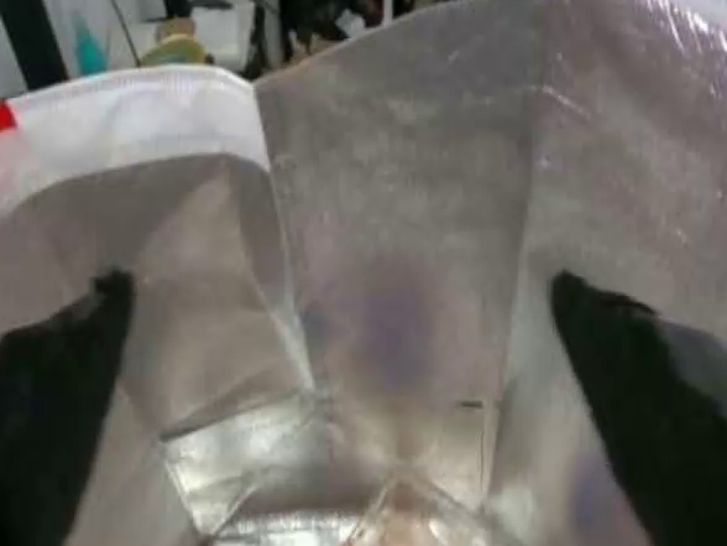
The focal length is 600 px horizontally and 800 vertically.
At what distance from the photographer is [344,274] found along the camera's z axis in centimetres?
27.2

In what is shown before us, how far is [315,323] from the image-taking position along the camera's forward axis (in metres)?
0.288

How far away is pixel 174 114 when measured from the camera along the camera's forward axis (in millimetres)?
221

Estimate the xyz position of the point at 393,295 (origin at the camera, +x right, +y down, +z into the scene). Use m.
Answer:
(0.013, 0.008, 0.283)

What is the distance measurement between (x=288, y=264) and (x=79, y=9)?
34.79 inches

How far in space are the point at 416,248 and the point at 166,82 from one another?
116 millimetres

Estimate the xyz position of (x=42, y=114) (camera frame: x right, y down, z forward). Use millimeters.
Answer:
(-116, -43, 208)

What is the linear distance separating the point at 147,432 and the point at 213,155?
5.61 inches

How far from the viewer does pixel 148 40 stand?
3.716 feet

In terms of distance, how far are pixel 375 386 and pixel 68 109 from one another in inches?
7.09

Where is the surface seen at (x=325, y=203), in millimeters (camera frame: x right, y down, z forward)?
(-16, -21, 248)

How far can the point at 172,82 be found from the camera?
220 mm

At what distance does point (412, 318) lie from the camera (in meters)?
0.291

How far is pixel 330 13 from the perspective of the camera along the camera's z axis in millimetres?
2125

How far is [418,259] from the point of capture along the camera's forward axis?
10.65 inches

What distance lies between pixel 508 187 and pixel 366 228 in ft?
0.192

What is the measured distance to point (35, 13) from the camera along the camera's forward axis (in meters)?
0.701
